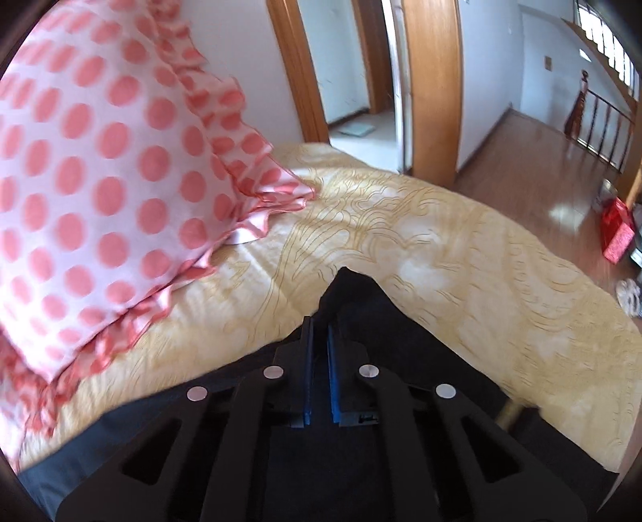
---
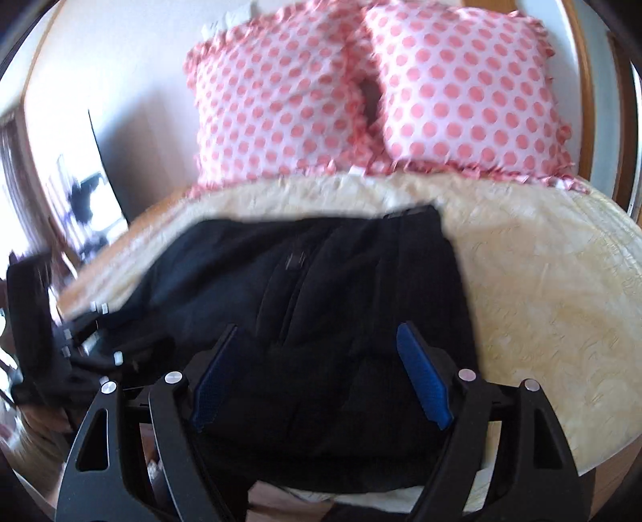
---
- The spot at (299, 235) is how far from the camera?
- 240 mm
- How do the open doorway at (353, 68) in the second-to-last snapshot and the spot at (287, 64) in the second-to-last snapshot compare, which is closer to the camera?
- The spot at (287, 64) in the second-to-last snapshot
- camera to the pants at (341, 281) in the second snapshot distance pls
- 175 mm
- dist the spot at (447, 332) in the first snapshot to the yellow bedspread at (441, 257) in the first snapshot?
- 59 mm
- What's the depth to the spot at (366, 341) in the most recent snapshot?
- 145 mm
